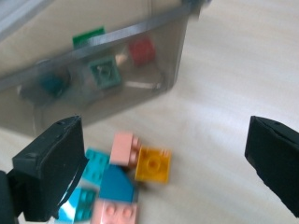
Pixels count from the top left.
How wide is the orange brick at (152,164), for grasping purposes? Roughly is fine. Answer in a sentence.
The breadth of the orange brick at (152,164) is about 0.03 m.
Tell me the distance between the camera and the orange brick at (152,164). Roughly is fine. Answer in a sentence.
From the viewpoint of this photo, the orange brick at (152,164) is 0.20 m away.
